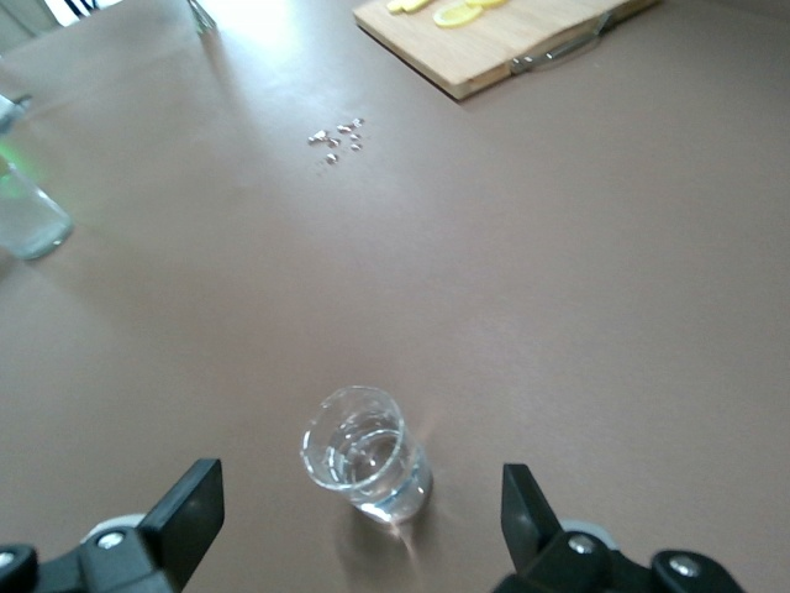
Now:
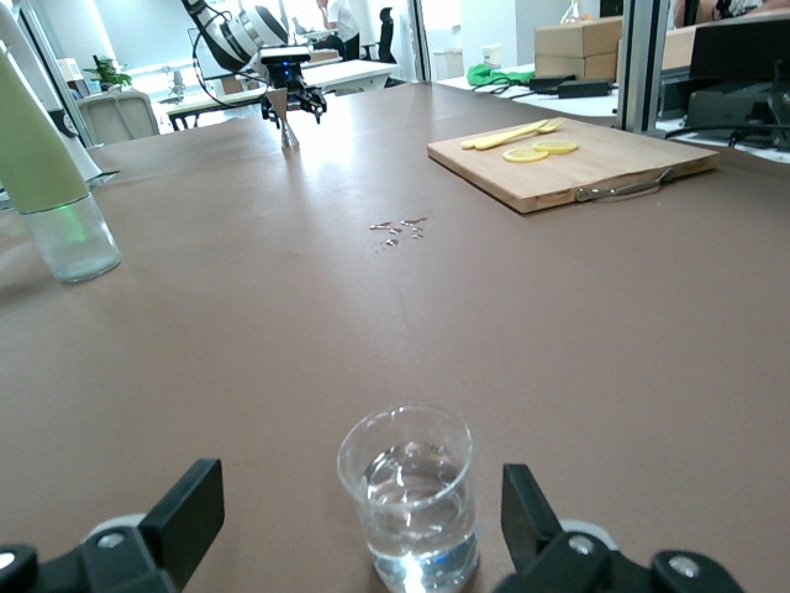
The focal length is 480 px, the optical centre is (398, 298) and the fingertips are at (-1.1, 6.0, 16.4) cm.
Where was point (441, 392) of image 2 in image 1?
[404, 346]
